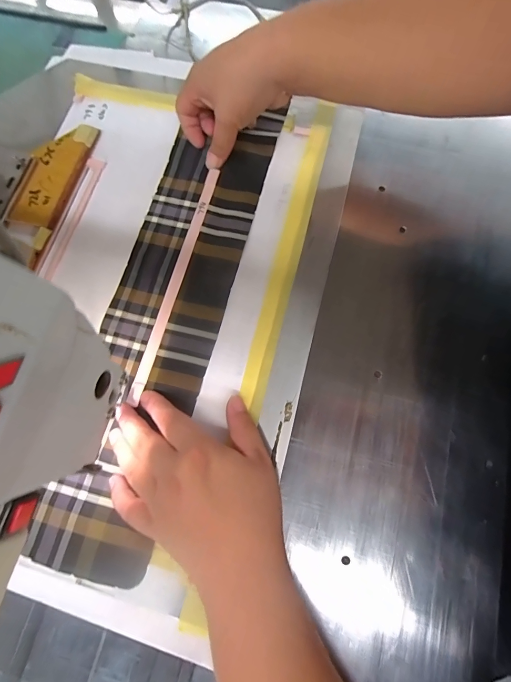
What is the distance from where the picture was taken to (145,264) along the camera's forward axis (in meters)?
0.34

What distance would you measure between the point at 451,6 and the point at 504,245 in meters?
0.22

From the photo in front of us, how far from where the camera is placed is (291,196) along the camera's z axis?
1.184 ft

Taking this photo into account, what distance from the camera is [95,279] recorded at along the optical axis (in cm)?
33.5

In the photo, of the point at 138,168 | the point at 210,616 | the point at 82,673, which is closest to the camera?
the point at 210,616

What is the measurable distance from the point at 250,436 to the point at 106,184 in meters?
0.32

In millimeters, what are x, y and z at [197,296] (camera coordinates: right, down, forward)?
(-59, -46, 333)

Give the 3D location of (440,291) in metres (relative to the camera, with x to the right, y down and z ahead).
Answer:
(0.214, -0.057, 0.377)

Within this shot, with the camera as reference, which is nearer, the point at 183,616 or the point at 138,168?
the point at 183,616

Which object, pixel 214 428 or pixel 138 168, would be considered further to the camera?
pixel 138 168

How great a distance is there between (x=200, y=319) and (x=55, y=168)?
0.25 m

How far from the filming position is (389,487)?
11.28 inches

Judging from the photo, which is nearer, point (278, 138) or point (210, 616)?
point (210, 616)

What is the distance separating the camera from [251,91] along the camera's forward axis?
0.30 m

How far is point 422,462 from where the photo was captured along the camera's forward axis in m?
0.29

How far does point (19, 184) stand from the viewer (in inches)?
14.06

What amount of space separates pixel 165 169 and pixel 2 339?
324mm

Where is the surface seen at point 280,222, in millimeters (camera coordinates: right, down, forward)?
(27, -127, 350)

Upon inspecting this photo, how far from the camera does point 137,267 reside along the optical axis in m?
0.34

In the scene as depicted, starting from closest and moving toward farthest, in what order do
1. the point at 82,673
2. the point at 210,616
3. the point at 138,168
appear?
the point at 210,616
the point at 82,673
the point at 138,168

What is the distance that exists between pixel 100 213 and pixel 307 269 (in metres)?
0.24

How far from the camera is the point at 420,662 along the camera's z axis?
25.7 centimetres

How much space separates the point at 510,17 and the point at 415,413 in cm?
30.7
